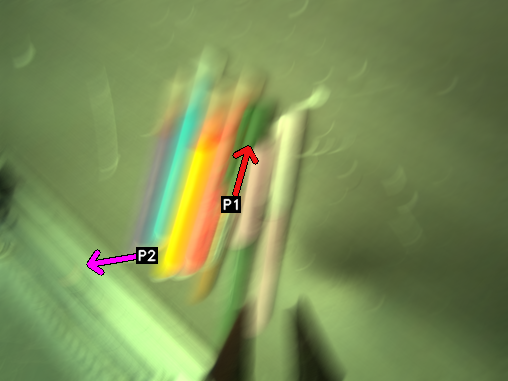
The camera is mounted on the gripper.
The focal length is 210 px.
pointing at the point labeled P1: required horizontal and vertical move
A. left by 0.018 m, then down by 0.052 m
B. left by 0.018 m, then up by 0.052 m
B
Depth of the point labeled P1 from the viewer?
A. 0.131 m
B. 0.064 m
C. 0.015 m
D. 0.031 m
A
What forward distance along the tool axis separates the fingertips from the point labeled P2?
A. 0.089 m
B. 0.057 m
A
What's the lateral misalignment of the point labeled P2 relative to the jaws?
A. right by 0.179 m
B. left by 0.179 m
B
